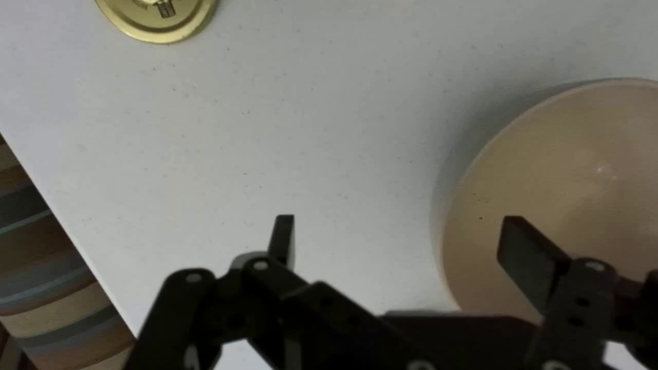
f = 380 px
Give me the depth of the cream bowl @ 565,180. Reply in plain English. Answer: Its depth is about 24.9 cm.
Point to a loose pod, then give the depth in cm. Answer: I don't see any loose pod in this image.
